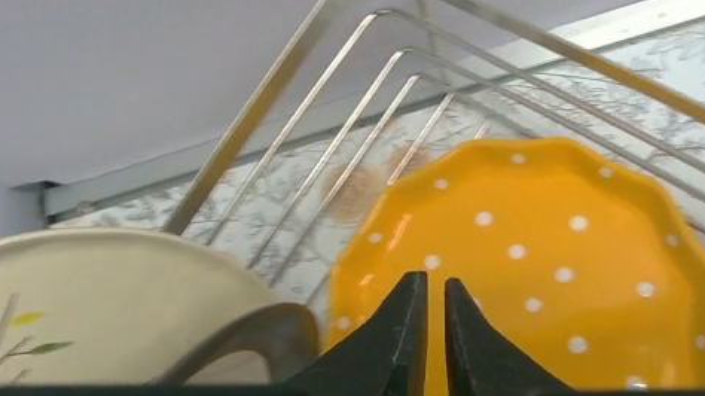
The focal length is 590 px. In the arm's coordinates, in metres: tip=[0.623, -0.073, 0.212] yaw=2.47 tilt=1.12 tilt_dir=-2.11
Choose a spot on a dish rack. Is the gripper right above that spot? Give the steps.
Dish rack: pixel (417, 54)
Where the gripper would land: (523, 321)
Offset right in the picture ≈ -0.056 m
Offset up in the picture ≈ 0.156 m
Picture right, in the arm's axes = (cos(yaw), sin(yaw)) = (cos(2.47), sin(2.47)) = (-0.783, 0.622)
Picture up, in the arm's axes = (-sin(yaw), cos(yaw)) = (-0.622, -0.783)
Move = offset right · picture right + offset up · picture up = -0.056 · (-0.783, 0.622) + 0.156 · (-0.622, -0.783) = (-0.053, -0.157) m
Target = tip + move = (0.623, -0.073) + (-0.053, -0.157) = (0.570, -0.230) m
Length of the move = √((-0.053)² + (-0.157)²) = 0.166 m
Lined up (within 0.02 m)? 0.166 ≥ 0.02, so no
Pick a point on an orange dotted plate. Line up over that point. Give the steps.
Orange dotted plate: pixel (573, 249)
Where the gripper would land: (523, 321)
Offset right in the picture ≈ 0.030 m
Offset up in the picture ≈ 0.033 m
Picture right, in the arm's axes = (cos(yaw), sin(yaw)) = (cos(2.47), sin(2.47)) = (-0.783, 0.622)
Picture up, in the arm's axes = (-sin(yaw), cos(yaw)) = (-0.622, -0.783)
Move = offset right · picture right + offset up · picture up = 0.030 · (-0.783, 0.622) + 0.033 · (-0.622, -0.783) = (-0.044, -0.007) m
Target = tip + move = (0.623, -0.073) + (-0.044, -0.007) = (0.579, -0.080) m
Length of the move = √((-0.044)² + (-0.007)²) = 0.045 m
Lined up before moving (within 0.02 m)? 0.045 ≥ 0.02, so no
